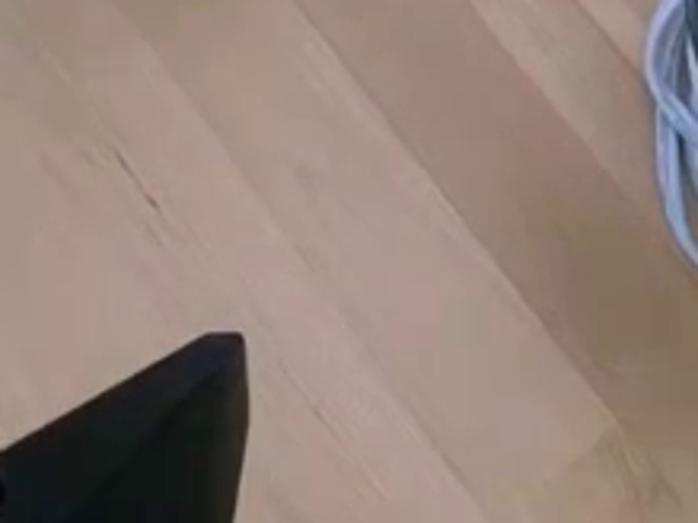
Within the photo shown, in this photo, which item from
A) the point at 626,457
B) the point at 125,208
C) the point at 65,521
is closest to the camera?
the point at 65,521

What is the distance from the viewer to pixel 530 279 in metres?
0.308

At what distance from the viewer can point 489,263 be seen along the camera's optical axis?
0.310 meters

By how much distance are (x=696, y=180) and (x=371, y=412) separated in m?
0.124

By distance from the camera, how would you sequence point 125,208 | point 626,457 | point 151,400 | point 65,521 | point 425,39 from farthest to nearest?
point 425,39, point 125,208, point 626,457, point 151,400, point 65,521

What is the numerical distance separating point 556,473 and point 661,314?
0.059 m

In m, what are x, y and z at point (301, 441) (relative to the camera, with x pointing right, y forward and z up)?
(-0.013, 0.292, -0.050)

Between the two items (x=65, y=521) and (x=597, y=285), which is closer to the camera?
(x=65, y=521)

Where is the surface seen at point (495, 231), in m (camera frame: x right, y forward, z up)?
(0.045, 0.313, 0.009)

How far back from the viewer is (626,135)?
325 millimetres

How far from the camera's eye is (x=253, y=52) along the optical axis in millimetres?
332

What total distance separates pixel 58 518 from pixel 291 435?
0.740 ft

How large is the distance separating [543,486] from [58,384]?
5.42 inches

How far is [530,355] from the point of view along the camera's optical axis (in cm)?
30.1

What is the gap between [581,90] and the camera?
1.082 ft

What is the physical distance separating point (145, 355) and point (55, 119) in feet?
0.265

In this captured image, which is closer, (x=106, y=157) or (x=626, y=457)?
(x=626, y=457)

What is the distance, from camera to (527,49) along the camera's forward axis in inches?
13.18

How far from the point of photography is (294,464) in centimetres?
29.0

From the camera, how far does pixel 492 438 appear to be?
0.293m

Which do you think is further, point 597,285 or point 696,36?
point 597,285

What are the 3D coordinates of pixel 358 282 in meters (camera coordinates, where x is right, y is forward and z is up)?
(0.003, 0.307, -0.006)

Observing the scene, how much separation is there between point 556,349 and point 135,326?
0.399 feet
